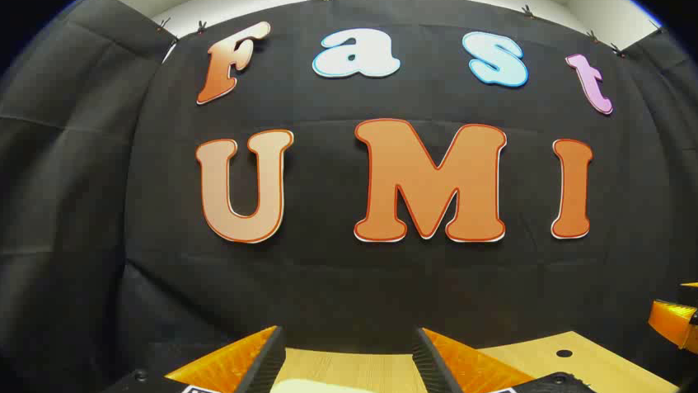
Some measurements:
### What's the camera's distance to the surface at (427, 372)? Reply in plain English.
About 10.4 centimeters.

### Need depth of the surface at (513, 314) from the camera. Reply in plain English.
Depth: 61.4 centimeters.

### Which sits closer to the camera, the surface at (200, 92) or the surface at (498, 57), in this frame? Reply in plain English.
That would be the surface at (498, 57).

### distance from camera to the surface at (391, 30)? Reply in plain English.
The surface at (391, 30) sits about 63.3 centimeters away.

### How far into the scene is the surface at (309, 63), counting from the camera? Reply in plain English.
About 68.0 centimeters from the camera.

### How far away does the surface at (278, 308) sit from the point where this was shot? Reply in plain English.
Somewhere near 69.1 centimeters.

